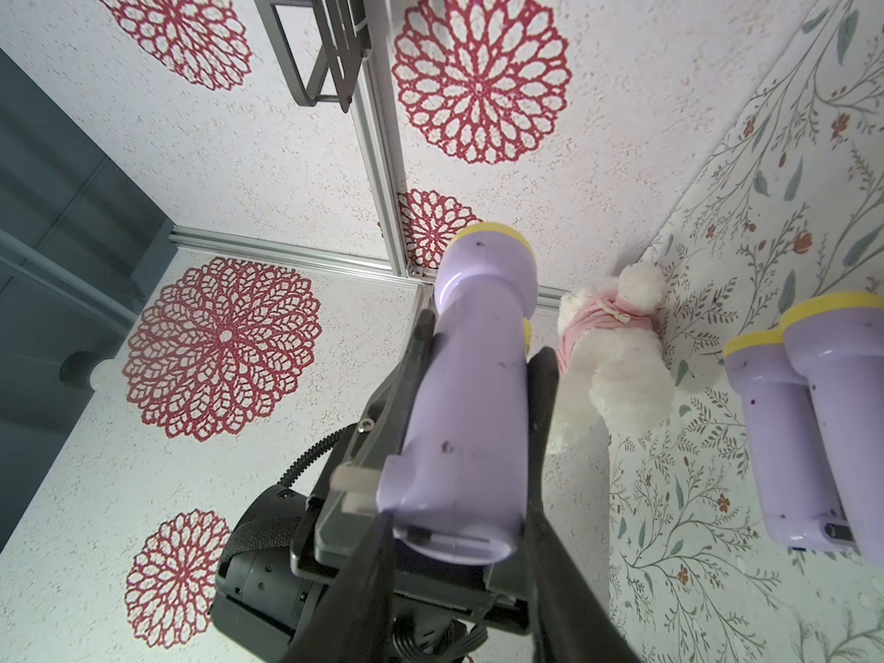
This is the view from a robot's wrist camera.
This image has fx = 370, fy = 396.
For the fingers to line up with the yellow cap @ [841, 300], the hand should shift 20 cm to the right.
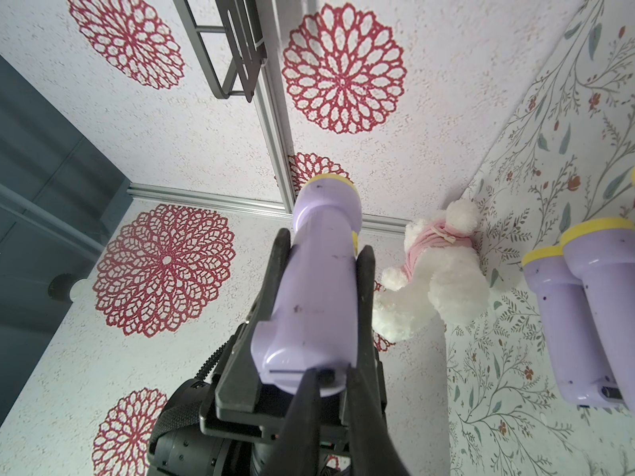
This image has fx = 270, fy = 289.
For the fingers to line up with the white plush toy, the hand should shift 14 cm to the right.
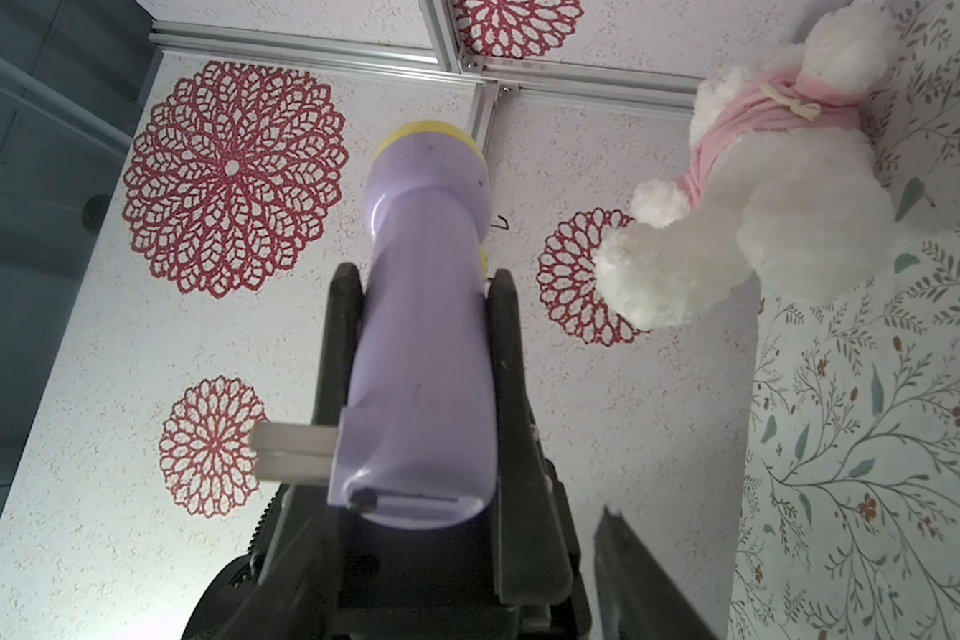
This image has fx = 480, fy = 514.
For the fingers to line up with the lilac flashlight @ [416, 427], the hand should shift 1 cm to the left.
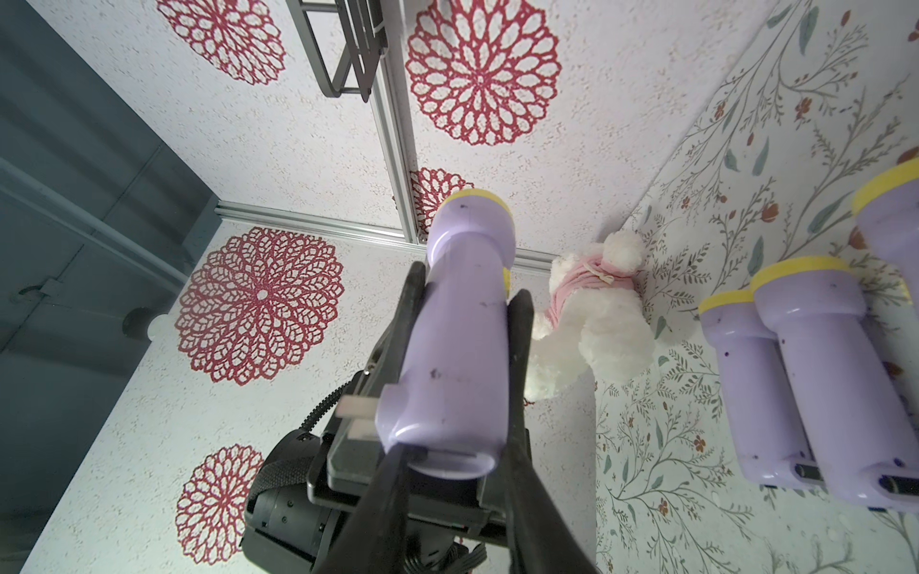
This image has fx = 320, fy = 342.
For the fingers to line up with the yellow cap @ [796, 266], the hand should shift 21 cm to the right.
